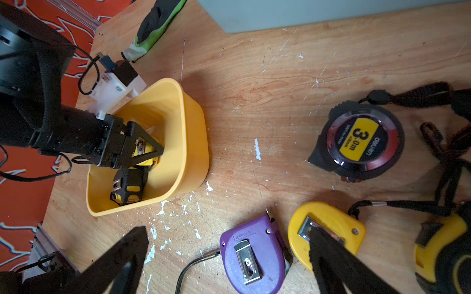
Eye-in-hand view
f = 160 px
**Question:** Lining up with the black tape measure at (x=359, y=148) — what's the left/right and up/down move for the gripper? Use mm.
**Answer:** 105 mm to the right, then 24 mm up

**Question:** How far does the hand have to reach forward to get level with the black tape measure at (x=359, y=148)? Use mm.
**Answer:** 58 mm

